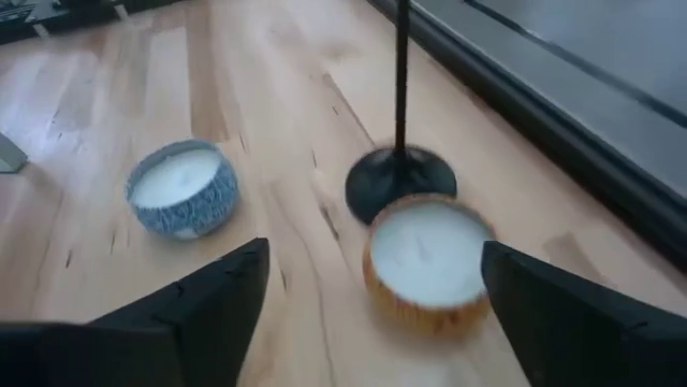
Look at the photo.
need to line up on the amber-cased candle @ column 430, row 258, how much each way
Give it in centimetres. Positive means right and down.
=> (2.9, 2.7)
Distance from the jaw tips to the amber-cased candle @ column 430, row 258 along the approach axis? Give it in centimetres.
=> 4.2
